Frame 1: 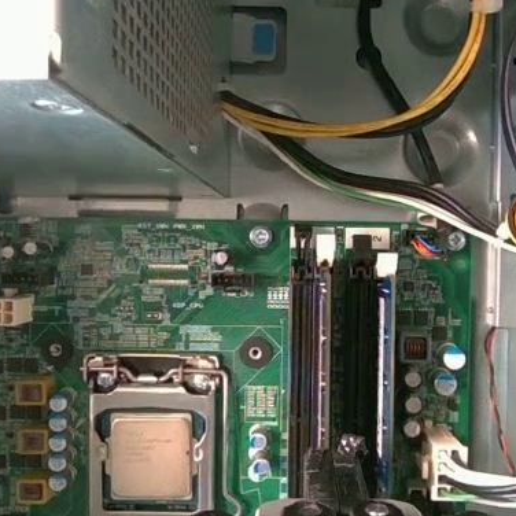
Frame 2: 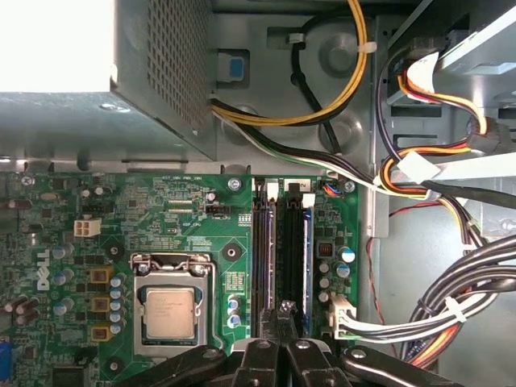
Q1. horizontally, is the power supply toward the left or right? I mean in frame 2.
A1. left

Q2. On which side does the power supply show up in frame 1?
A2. left

